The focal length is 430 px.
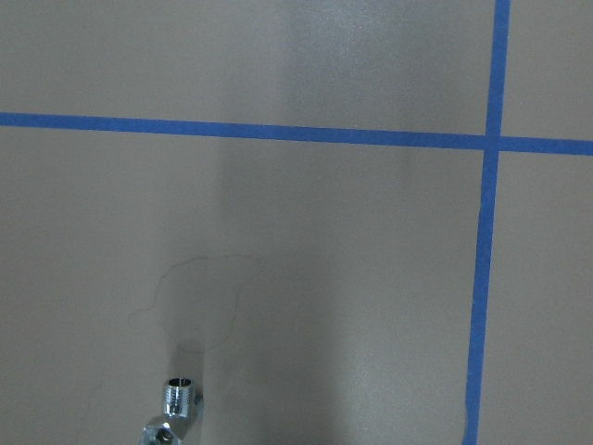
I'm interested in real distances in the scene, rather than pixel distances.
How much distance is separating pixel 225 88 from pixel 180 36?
2.02 inches

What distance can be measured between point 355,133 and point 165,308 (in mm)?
188

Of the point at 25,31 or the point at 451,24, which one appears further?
the point at 25,31

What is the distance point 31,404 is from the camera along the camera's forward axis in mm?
326

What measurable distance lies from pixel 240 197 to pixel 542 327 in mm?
229

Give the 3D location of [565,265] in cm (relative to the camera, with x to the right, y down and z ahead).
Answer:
(18.3, 3.0, 29.1)

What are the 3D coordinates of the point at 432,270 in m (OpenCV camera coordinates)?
(0.095, 0.034, 0.299)

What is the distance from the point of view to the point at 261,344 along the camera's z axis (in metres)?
0.31

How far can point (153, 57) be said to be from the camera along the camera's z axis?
313 mm

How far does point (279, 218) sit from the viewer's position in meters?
0.31

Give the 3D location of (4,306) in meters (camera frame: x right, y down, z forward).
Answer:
(-0.224, 0.065, 0.327)

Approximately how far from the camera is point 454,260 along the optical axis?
297 mm

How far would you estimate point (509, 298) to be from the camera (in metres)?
0.29

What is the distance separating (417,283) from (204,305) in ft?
0.51

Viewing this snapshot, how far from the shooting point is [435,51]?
0.971ft

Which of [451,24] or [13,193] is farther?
[13,193]

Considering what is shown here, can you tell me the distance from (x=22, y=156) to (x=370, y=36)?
273 millimetres

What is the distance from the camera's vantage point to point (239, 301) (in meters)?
0.31

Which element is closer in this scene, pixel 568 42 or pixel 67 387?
pixel 568 42

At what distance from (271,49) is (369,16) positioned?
73 mm

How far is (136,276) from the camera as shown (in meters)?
0.32
